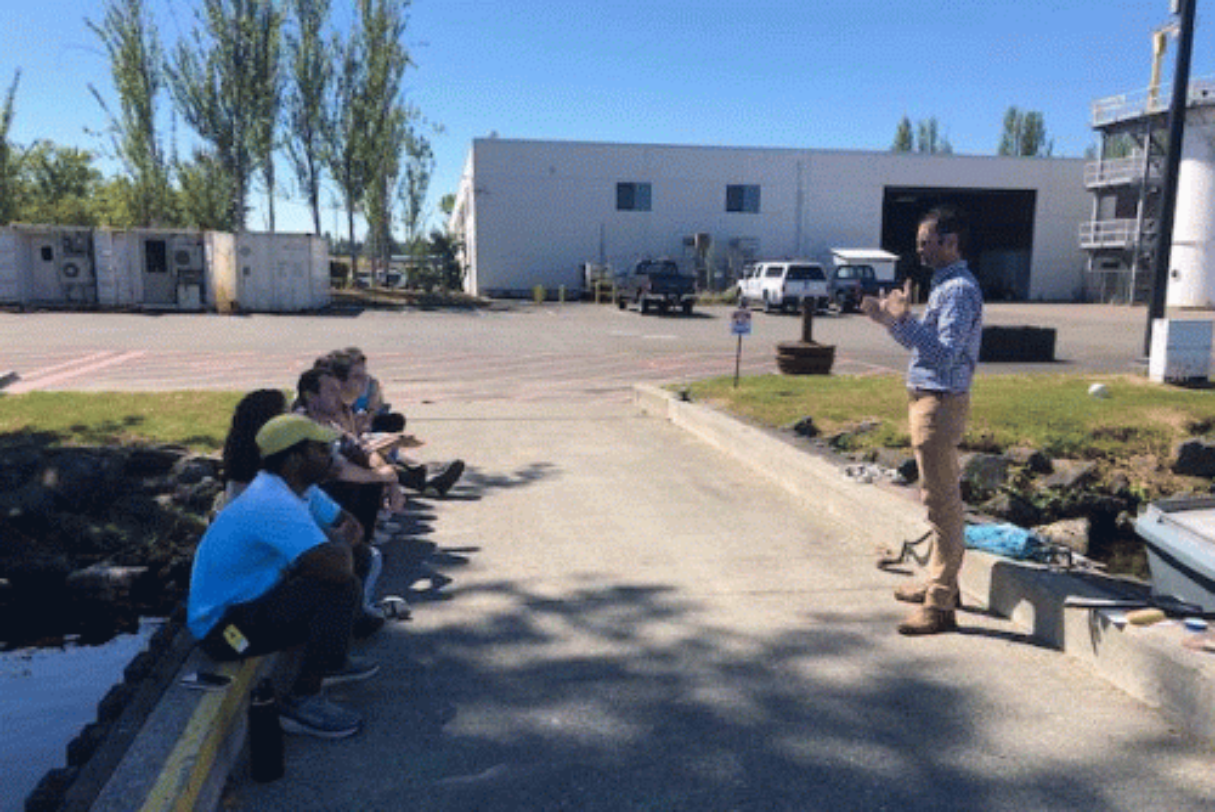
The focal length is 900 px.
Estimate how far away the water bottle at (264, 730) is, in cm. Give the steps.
Edge pixels: (264, 678), (267, 783)
Real size ≈ 35.0 cm
Size in the image = sqrt((267 - 264)^2 + (783 - 678)^2) = 105 px
Depth = focal length * real size / size in the image = 900 * 35.0 / 105 = 300.0 cm
